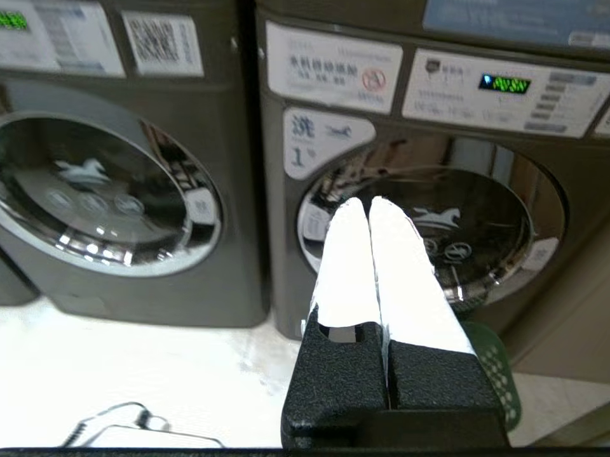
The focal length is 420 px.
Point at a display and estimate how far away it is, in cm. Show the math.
Position in the image: (508, 84)
Edge pixels: (480, 81), (528, 87)
Size in the image = √((528 − 480)² + (87 − 81)²) = 48 px
True size ≈ 6.5 cm
Depth = focal length × true size / size in the image = 420 × 6.5 / 48 = 56.9 cm
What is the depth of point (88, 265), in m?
1.00
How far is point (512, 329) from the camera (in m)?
1.17
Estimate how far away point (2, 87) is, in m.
0.65
